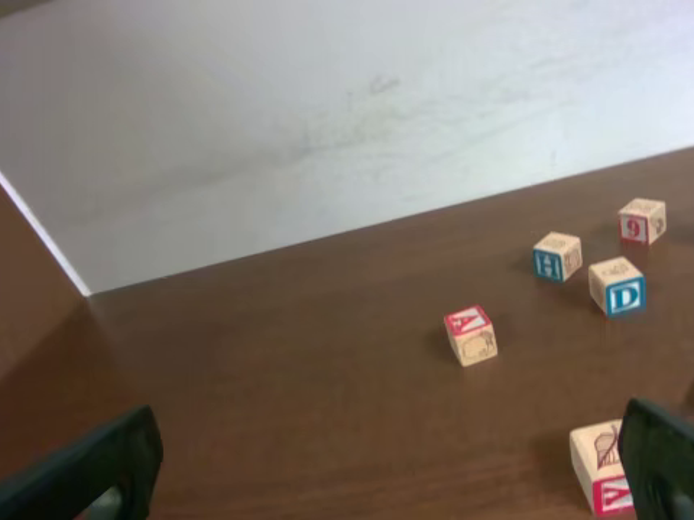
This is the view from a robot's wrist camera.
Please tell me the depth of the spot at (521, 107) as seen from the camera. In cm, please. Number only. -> 54.4
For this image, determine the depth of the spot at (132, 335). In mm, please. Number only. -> 588
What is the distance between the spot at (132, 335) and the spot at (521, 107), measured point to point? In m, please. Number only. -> 0.541
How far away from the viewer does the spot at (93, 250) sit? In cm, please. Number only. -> 71.3
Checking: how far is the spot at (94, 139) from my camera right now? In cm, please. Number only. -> 62.8
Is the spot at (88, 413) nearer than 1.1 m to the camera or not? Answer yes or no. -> yes
